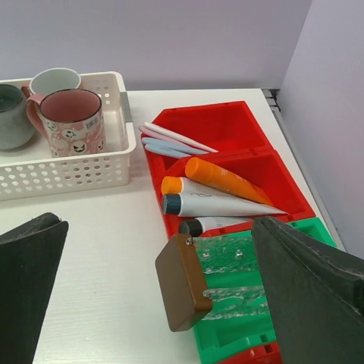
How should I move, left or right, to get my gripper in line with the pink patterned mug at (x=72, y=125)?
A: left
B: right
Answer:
A
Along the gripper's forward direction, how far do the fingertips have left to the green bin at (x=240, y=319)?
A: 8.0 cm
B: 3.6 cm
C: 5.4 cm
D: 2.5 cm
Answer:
B
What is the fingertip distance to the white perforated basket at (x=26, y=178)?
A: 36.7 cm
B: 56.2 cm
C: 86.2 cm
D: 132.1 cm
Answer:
A
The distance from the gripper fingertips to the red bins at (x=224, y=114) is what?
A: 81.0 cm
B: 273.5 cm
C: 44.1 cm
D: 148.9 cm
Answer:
C
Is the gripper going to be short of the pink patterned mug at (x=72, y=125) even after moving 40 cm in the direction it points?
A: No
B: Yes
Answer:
A
